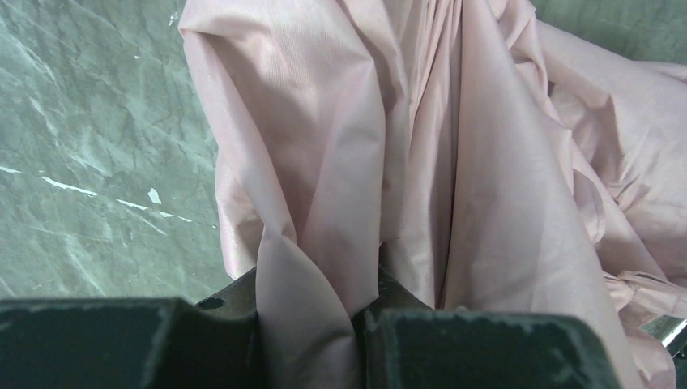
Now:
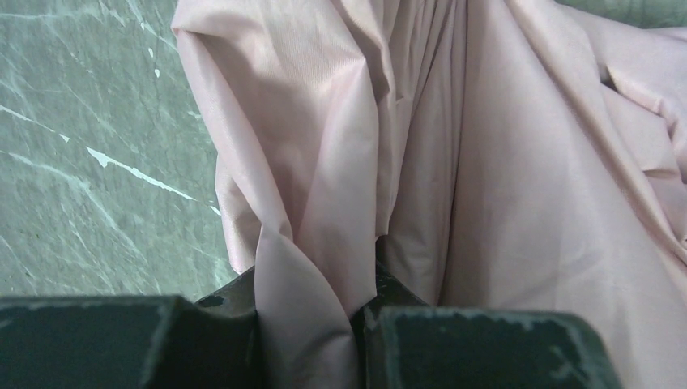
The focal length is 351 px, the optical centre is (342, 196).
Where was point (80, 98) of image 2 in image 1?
out of view
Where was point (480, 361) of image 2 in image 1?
on the gripper
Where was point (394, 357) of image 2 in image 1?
on the gripper
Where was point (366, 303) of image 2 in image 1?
on the gripper
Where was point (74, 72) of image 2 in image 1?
out of view
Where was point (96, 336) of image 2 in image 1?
on the gripper
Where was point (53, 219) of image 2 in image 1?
out of view
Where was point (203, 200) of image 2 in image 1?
[32, 172]
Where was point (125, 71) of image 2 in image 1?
out of view
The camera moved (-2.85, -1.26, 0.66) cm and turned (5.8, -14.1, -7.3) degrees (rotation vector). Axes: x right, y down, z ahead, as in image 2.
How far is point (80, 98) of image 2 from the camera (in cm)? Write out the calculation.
Match in image 1: out of view, so can't triangulate
Depth ≈ 22.8 cm
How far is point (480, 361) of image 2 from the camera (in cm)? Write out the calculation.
Match in image 1: it moves with the camera, so can't triangulate
Depth ≈ 3.1 cm
